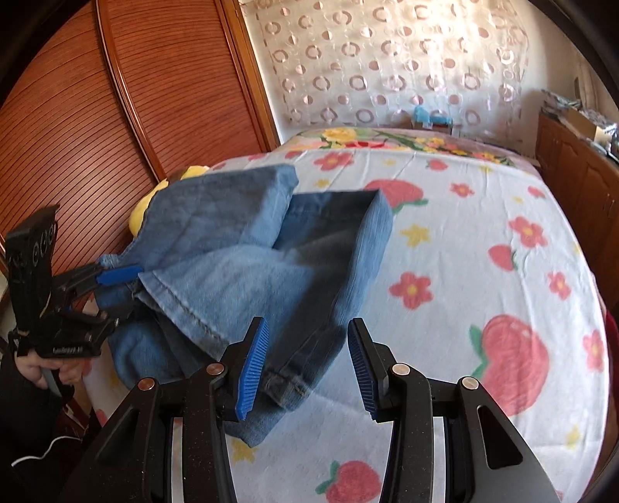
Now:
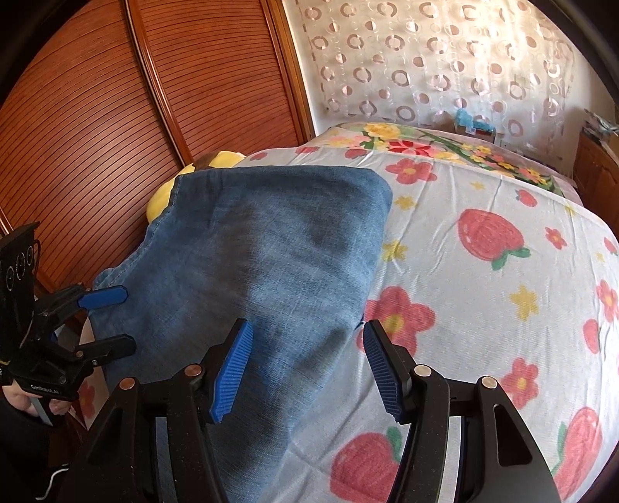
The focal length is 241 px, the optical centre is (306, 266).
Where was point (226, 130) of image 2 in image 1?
[195, 147]
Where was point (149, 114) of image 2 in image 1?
[125, 137]
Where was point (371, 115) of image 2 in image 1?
[333, 121]
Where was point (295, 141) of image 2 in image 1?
[259, 151]
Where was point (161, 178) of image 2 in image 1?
[139, 195]
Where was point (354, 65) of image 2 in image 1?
[313, 75]
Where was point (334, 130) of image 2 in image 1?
[294, 139]
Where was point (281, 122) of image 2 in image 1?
[245, 135]
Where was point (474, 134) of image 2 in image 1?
[431, 128]
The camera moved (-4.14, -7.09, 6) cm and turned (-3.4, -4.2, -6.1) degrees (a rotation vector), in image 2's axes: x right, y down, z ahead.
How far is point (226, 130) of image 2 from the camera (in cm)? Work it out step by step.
In image 1: (195, 147)
Lens distortion: too large to triangulate
Estimated depth ≈ 81.9 cm
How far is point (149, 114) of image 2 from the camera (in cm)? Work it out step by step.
In image 1: (125, 137)
Lens distortion: too large to triangulate
Estimated depth ≈ 55.6 cm
